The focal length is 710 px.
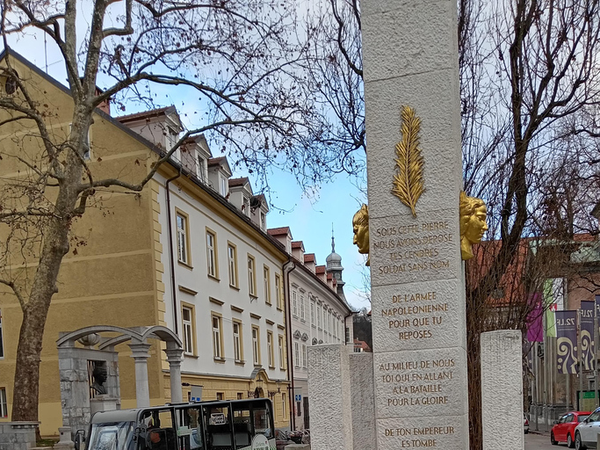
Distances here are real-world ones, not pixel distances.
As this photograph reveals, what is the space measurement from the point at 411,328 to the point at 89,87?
1320 cm

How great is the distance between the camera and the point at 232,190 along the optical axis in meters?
33.1

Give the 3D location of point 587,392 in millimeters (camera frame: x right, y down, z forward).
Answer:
(16246, 9465, 40086)

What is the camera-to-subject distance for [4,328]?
78.5ft

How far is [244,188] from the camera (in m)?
33.7

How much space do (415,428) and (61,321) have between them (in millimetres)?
18991

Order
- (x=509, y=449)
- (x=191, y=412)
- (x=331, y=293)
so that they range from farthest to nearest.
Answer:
(x=331, y=293) → (x=191, y=412) → (x=509, y=449)

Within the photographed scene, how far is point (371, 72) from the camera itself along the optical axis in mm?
6595

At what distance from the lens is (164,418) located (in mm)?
14191

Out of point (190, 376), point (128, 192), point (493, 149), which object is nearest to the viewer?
point (493, 149)

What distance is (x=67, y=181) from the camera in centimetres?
1657

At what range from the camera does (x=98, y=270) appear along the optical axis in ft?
74.6

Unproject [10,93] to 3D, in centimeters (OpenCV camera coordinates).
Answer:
(-811, -369, 1997)

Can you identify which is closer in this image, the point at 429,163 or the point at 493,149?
the point at 429,163

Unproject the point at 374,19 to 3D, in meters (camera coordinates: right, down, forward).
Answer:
(0.70, -1.92, 6.63)

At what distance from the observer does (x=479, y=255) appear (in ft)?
38.9

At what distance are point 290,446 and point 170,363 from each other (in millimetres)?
7492

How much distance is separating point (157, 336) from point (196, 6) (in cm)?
822

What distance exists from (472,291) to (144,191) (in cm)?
1378

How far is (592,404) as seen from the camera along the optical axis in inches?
1624

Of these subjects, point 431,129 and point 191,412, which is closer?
point 431,129

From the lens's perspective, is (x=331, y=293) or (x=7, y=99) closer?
(x=7, y=99)

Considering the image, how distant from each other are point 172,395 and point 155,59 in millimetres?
8478
